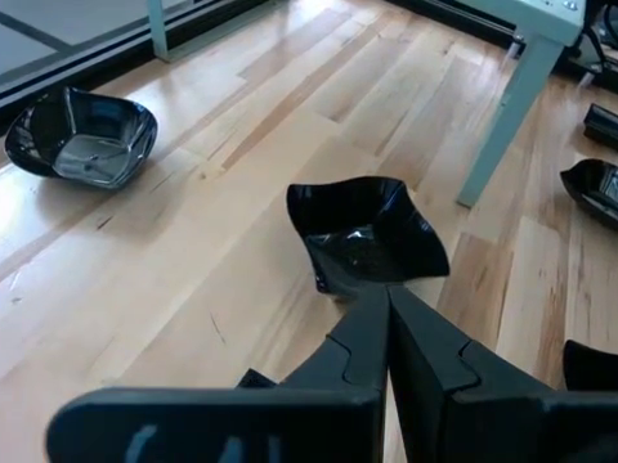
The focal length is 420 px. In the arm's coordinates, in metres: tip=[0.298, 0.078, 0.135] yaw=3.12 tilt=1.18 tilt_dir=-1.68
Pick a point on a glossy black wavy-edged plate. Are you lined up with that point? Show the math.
Glossy black wavy-edged plate: pixel (81, 136)
Spot straight below the gripper: below the picture
Gap right in the picture ≈ -0.186 m
Gap up in the picture ≈ 0.193 m
Picture right, in the arm's axes = (cos(yaw), sin(yaw)) = (cos(3.12), sin(3.12)) = (-1.000, 0.022)
Picture up, in the arm's axes = (-sin(yaw), cos(yaw)) = (-0.022, -1.000)
Move = gap right · picture right + gap up · picture up = -0.186 · (-1.000, 0.022) + 0.193 · (-0.022, -1.000) = (0.182, -0.197) m
New position = tip + move = (0.298, 0.078) + (0.182, -0.197) = (0.480, -0.119) m
Length of the move = √(0.182² + (-0.197)²) = 0.268 m
Lined up (within 0.02 m)? 0.268 ≥ 0.02, so no
